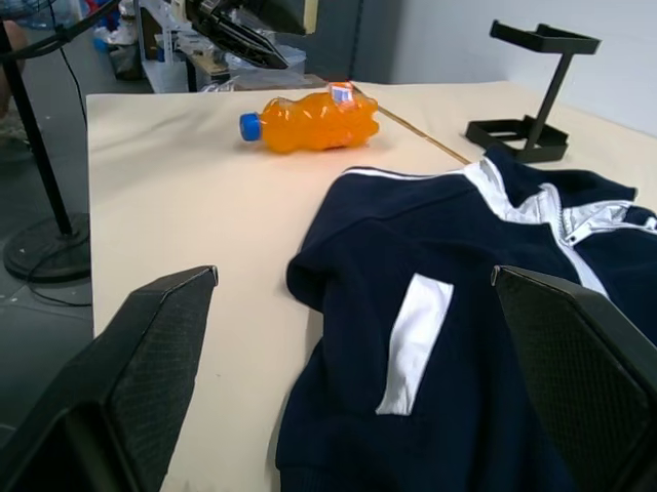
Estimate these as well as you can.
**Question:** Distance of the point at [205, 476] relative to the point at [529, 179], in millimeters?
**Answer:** 359 mm

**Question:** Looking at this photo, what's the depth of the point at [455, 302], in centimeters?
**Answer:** 21.7 cm

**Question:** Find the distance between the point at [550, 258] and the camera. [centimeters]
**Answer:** 27.9 cm

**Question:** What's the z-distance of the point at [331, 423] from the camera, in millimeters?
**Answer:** 168 mm

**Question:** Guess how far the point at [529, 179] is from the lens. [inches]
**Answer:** 14.9 in

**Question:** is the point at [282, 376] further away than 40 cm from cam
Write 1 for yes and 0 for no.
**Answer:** 0

